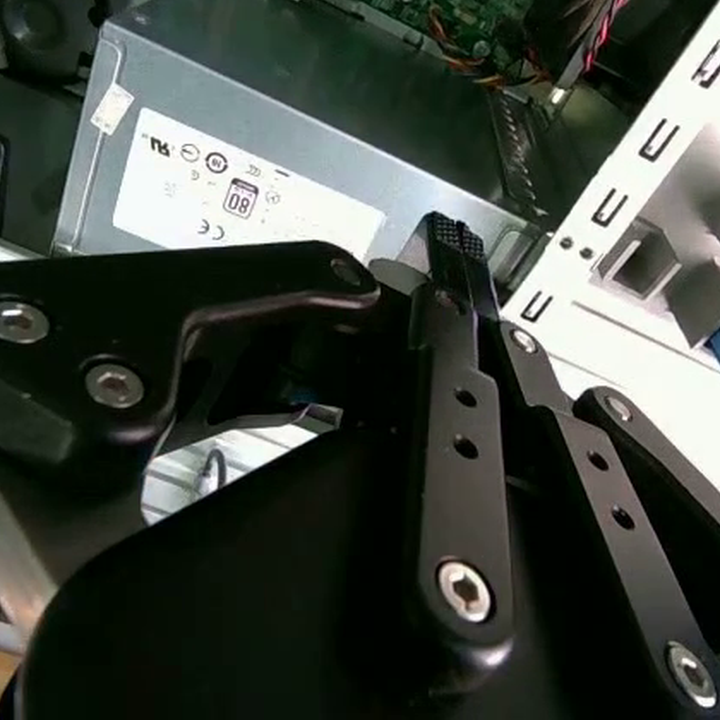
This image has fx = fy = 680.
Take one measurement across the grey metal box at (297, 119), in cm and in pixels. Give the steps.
Physical size: about 14.7 cm
Edges: (84, 110), (493, 129)
Apparent size = sqrt((493 - 84)^2 + (129 - 110)^2) = 409 px
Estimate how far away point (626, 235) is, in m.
0.348
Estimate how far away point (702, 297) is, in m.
0.379
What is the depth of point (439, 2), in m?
0.304
